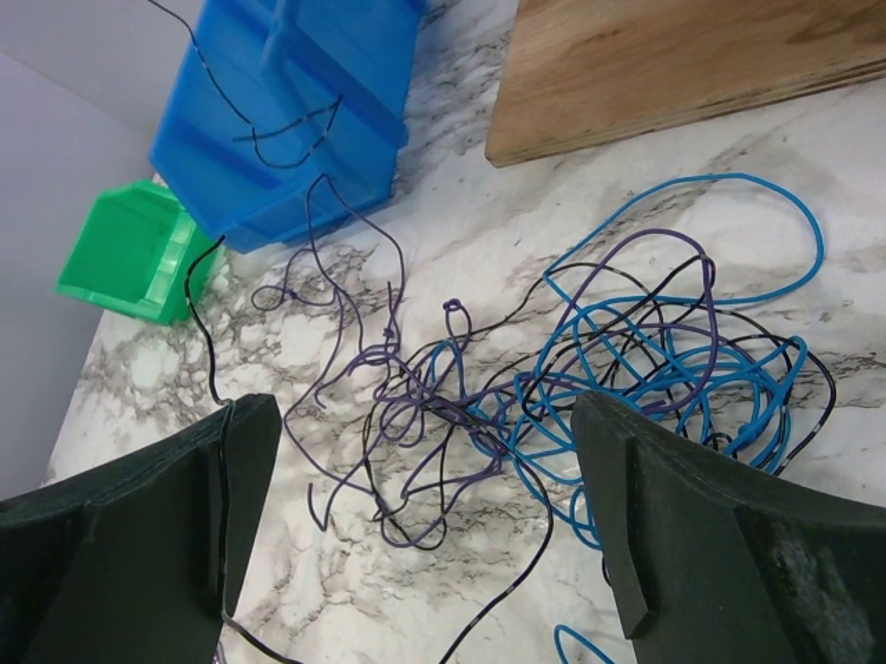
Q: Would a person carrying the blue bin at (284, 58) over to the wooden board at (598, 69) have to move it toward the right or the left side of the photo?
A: right
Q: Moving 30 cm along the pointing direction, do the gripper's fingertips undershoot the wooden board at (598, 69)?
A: Nope
